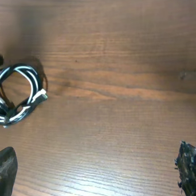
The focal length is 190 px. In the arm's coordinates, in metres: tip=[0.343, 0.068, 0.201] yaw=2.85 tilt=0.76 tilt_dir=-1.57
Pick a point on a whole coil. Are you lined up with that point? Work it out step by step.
Whole coil: pixel (14, 94)
Where the gripper would land if it went straight down: (128, 158)
Error right in the picture ≈ -0.218 m
Error up in the picture ≈ 0.119 m
Picture right, in the arm's axes = (cos(yaw), sin(yaw)) = (cos(2.85), sin(2.85)) = (-0.958, 0.287)
Picture up, in the arm's axes = (-sin(yaw), cos(yaw)) = (-0.287, -0.958)
Move = error right · picture right + error up · picture up = -0.218 · (-0.958, 0.287) + 0.119 · (-0.287, -0.958) = (0.175, -0.177) m
Target = tip + move = (0.343, 0.068) + (0.175, -0.177) = (0.518, -0.109) m
Length of the move = √(0.175² + (-0.177)²) = 0.249 m
Lined up (within 0.02 m)? 0.249 ≥ 0.02, so no
